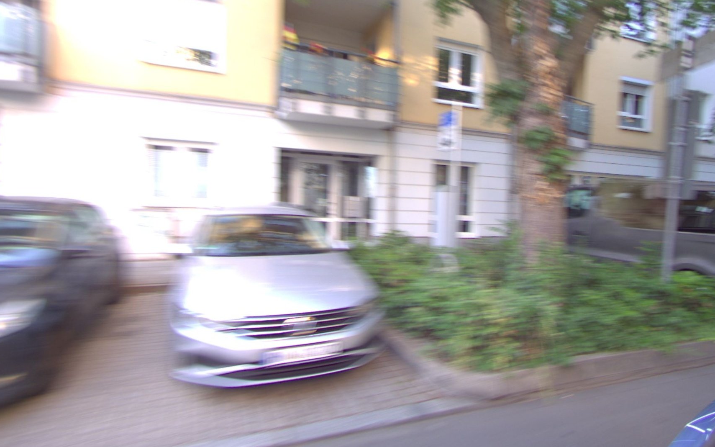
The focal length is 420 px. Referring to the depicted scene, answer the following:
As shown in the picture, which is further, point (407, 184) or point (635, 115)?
point (635, 115)

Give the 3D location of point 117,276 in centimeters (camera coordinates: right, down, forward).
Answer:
(-324, 69, 570)

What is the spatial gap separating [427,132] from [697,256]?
6.27 metres

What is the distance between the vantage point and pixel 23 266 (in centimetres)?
335

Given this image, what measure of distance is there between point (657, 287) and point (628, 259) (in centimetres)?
264

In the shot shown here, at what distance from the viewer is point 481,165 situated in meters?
11.3

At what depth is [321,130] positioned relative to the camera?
963 centimetres

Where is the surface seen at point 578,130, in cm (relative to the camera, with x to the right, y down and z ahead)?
(653, -264, 1207)

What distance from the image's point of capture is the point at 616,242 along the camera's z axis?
273 inches

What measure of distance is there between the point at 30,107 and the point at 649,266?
10.6 metres

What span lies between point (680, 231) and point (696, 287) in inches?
63.4

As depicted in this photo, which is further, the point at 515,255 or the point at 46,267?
the point at 515,255

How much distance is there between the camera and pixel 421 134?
415 inches

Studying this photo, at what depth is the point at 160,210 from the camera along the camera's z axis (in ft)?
27.0

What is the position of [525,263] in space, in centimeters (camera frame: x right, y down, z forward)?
(187, 42, 457)

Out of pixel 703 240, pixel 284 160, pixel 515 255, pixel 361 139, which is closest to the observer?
pixel 515 255

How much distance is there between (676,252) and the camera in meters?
6.05

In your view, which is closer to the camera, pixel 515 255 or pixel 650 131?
pixel 515 255

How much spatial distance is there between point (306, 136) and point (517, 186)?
19.2ft

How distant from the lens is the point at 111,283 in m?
5.21

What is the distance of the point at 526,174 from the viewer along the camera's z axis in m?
4.57

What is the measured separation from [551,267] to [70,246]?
4.82 m

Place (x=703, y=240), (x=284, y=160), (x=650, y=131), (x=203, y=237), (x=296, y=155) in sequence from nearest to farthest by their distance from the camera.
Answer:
(x=203, y=237)
(x=703, y=240)
(x=296, y=155)
(x=284, y=160)
(x=650, y=131)
